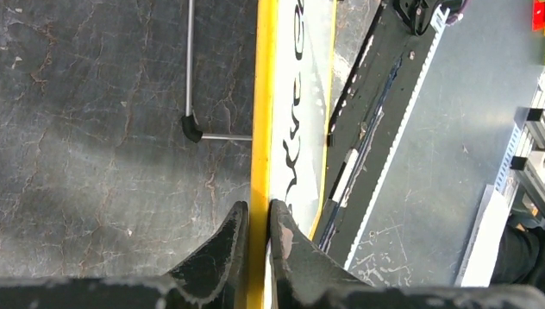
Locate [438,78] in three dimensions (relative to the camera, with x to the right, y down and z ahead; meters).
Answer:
(0.248, -0.114, 0.564)

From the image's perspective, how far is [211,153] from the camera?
34.5cm

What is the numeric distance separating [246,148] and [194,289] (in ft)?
0.986

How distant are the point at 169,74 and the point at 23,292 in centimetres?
29.6

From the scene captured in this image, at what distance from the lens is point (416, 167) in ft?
1.827

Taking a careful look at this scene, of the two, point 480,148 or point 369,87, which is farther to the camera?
point 480,148

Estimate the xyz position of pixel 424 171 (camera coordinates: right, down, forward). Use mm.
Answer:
(232, 26, 572)

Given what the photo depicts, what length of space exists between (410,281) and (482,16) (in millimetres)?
448

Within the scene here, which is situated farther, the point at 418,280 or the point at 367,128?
the point at 418,280

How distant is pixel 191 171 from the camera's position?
0.335 m

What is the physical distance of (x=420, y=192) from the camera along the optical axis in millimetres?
572

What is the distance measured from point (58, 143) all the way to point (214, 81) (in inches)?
5.44

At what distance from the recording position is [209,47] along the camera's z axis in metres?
0.330

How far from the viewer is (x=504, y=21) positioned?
67.2cm

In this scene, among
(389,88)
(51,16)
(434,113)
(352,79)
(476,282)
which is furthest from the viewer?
(476,282)

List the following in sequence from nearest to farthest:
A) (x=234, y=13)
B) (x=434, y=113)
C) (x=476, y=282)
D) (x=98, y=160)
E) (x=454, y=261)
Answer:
(x=98, y=160)
(x=234, y=13)
(x=434, y=113)
(x=454, y=261)
(x=476, y=282)

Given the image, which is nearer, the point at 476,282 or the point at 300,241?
the point at 300,241

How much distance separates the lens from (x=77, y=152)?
0.275 meters

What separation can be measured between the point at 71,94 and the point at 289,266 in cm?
24.7

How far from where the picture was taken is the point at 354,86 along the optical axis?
45.5 cm

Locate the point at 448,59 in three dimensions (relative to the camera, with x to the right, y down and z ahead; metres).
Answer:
(0.269, -0.144, 0.576)

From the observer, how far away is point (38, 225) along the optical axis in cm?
26.5

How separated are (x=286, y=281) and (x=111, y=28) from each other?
0.269m
